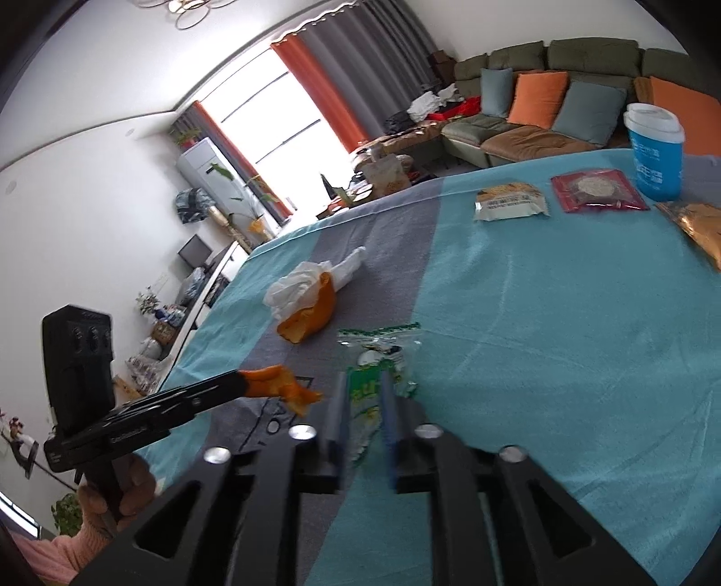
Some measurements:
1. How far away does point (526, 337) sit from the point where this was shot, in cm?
12.7 cm.
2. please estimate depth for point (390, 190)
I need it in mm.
Close to 1007 mm.
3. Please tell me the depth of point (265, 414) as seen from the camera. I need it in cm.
The depth is 18.8 cm.
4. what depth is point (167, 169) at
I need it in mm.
Maybe 2469 mm.
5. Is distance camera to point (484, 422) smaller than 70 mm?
no
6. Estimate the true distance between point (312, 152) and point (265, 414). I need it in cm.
Estimated: 391.8 cm.
